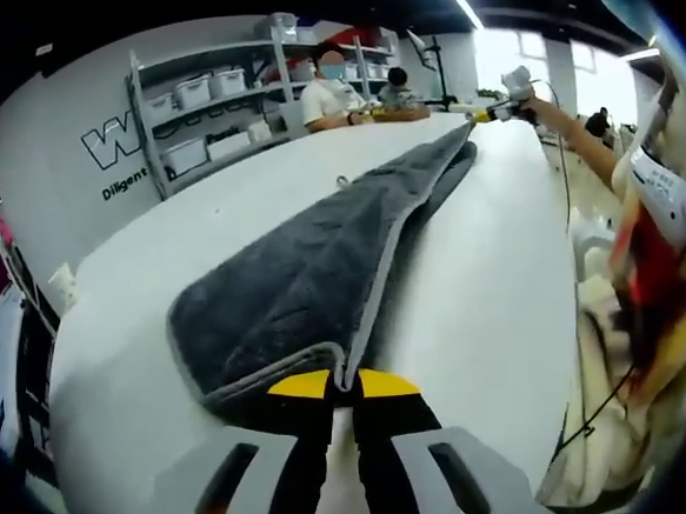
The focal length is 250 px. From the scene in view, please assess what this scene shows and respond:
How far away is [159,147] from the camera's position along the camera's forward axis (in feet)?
6.06

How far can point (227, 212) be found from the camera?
0.47 m

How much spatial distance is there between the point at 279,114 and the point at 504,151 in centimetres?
301.3

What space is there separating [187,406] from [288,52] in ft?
11.47

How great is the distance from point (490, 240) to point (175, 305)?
35.7 centimetres

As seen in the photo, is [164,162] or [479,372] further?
[164,162]

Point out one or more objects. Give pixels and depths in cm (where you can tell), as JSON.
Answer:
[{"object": "grey plush towel", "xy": [313, 273]}, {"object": "white desk", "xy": [478, 285], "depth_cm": 19.1}]

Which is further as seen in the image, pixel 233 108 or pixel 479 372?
pixel 233 108

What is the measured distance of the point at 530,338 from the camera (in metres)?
0.14

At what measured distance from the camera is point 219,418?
5.15 inches

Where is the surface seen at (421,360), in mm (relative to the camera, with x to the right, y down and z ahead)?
(52, 68, 149)

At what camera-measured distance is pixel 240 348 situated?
173 mm

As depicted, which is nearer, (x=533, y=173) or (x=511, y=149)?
(x=533, y=173)

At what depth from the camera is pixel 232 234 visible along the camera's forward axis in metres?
0.37

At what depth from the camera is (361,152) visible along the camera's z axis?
0.67 metres

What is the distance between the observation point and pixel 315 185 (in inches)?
18.92

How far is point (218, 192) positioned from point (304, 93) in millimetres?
1154

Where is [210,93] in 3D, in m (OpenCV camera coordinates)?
(-1.260, -1.566, 1.747)
